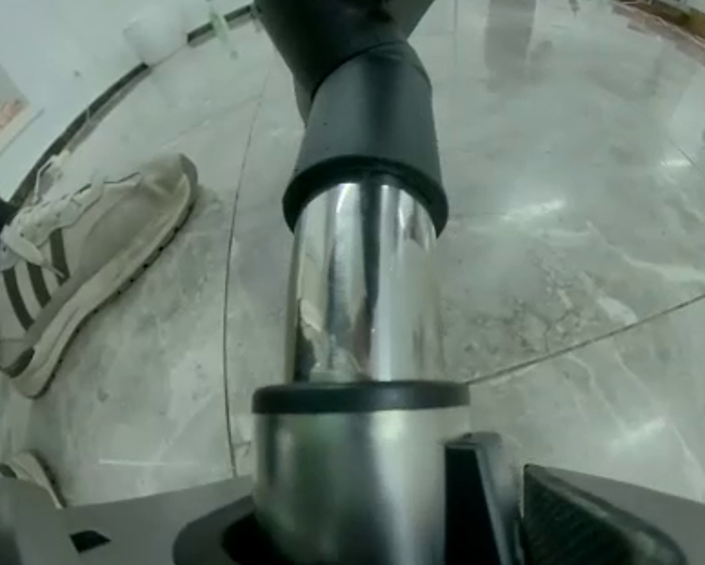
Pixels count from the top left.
Please verify whether the lens is less than 6.6in from the chrome wand @ (367,298). Answer in JSON.
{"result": true}
Please verify whether the lens is less than 10in from the spot at (442,164). Answer in JSON.
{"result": true}
Please verify whether the lens is less than 6in from the spot at (598,462). Answer in JSON.
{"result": true}
Please verify whether the lens is less than 9in from the spot at (618,271). Answer in JSON.
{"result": true}
